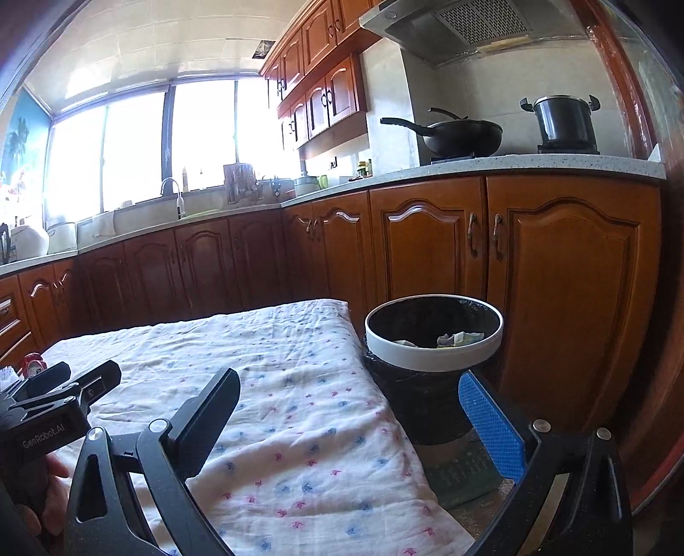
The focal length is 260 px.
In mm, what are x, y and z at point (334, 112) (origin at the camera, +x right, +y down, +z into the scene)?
(-88, -1157, 1419)

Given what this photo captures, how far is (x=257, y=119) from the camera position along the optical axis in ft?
6.617

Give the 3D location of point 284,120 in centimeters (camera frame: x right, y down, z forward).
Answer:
(-58.1, -156.2, 198.7)

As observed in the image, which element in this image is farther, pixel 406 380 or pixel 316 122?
pixel 316 122

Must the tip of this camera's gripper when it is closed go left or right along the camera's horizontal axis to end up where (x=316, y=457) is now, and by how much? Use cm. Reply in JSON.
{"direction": "left", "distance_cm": 2.6}

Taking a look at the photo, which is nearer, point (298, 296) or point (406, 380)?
point (406, 380)

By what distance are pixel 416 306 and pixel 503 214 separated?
1.118ft

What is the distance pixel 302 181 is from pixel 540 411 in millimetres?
1960

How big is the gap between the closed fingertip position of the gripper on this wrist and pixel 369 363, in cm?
22.0

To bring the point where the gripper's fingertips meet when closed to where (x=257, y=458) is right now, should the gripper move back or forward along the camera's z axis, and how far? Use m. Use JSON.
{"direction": "forward", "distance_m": 0.043}

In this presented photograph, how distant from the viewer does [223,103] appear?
5.845 ft

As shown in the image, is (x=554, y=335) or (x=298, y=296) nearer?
(x=554, y=335)

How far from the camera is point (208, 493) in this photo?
0.441 ft

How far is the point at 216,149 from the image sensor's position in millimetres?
1859

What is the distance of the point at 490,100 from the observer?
0.916 meters

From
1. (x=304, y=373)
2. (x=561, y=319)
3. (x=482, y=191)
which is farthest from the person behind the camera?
(x=482, y=191)

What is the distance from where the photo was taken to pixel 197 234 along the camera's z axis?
1394 mm

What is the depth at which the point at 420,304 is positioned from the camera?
44.8 cm

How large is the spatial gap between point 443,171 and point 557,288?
438mm

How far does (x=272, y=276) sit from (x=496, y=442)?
69.21 inches

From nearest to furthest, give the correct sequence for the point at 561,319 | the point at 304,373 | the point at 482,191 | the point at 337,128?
the point at 304,373
the point at 561,319
the point at 482,191
the point at 337,128

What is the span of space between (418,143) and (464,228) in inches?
25.99

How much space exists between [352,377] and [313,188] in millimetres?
1795

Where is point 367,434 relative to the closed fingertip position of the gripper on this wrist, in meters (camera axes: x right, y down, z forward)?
(0.016, 0.086, 0.071)

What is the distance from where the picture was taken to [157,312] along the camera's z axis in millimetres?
1307

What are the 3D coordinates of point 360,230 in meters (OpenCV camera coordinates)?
(0.050, -0.241, 1.021)

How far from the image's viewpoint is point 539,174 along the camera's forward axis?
1.406 feet
